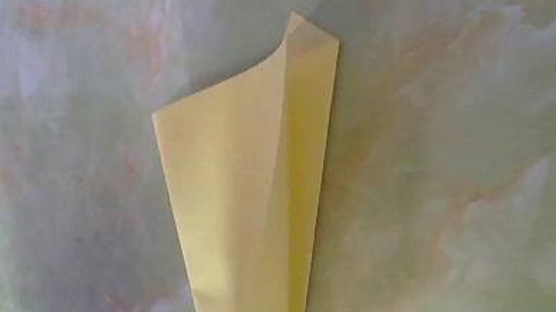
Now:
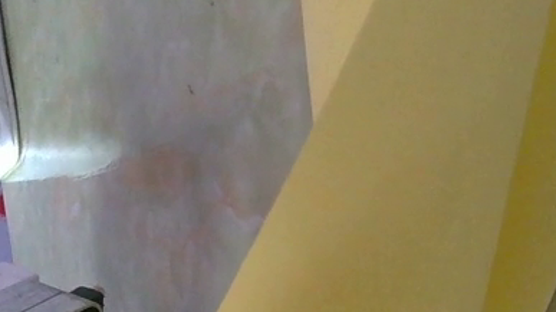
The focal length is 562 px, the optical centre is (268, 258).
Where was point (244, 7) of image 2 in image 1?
[100, 179]
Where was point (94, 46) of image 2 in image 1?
[4, 233]
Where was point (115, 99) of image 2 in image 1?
[27, 266]
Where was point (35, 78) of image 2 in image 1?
out of view
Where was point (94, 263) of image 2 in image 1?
out of view
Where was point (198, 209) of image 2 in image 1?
out of view
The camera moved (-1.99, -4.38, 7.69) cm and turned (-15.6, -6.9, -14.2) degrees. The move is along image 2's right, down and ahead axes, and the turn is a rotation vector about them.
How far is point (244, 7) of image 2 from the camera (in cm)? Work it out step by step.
In image 1: (100, 179)
Lens distortion: small
With the camera's turn undone = (100, 179) rotated by (15.6, 6.9, 14.2) degrees = (205, -16)
Disparity in x = 205 - 244 = -39 px
Pixels from centre = 205 - 268 = -63 px
Depth = (focal length · move right - pixels from centre · move ahead) / disparity = (562 · (-1.99) - (-63) · 7.69) / (-39) = (-1118.38 - (-484.47)) / (-39) = -633.91 / (-39) = 16.3 cm
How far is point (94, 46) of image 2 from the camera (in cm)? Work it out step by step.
In image 1: (4, 233)
Lens distortion: small
With the camera's turn undone = (4, 233) rotated by (15.6, 6.9, 14.2) degrees = (101, 22)
Disparity in y = 22 - 46 = -24 px
Pixels from centre = 22 - 258 = -236 px
Depth = (focal length · move down - pixels from centre · move ahead) / disparity = (562 · (-4.38) - (-236) · 7.69) / (-24) = (-2461.56 - (-1814.84)) / (-24) = -646.72 / (-24) = 26.9 cm
